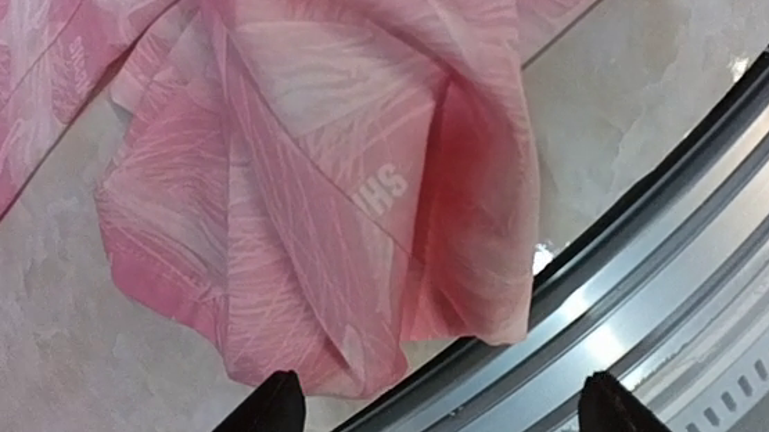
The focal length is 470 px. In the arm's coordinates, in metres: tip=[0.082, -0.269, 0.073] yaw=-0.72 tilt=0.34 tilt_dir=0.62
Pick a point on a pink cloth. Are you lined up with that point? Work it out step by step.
Pink cloth: pixel (330, 0)
Where the gripper would land: (428, 305)
Gap right in the image ≈ -0.023 m
Gap up in the image ≈ 0.085 m
Image right, in the arm's axes = (cos(yaw), sin(yaw)) = (cos(-0.72), sin(-0.72)) = (0.752, -0.659)
Image up, in the arm's axes = (-sin(yaw), cos(yaw)) = (0.659, 0.752)
Move = gap right × image right + gap up × image up = -0.023 × (0.752, -0.659) + 0.085 × (0.659, 0.752) = (0.039, 0.079) m
Goal = tip + move = (0.082, -0.269) + (0.039, 0.079) = (0.121, -0.190) m
Distance to move = √(0.039² + 0.079²) = 0.088 m
Lined up (within 0.02 m)? 0.088 ≥ 0.02, so no
